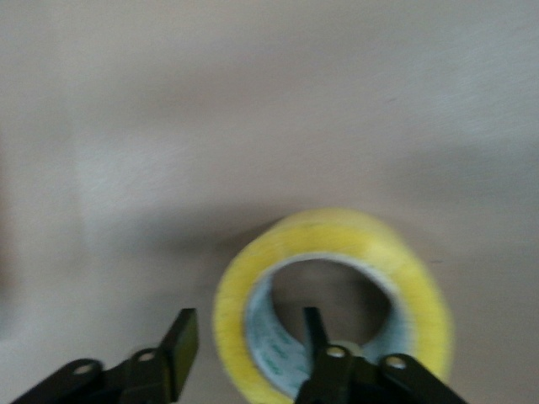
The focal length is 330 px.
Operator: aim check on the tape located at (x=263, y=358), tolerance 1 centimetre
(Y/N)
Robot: N
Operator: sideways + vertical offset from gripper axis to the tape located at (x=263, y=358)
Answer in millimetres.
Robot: right 6, then down 25
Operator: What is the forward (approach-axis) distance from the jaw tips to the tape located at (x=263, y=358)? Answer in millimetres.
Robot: 9
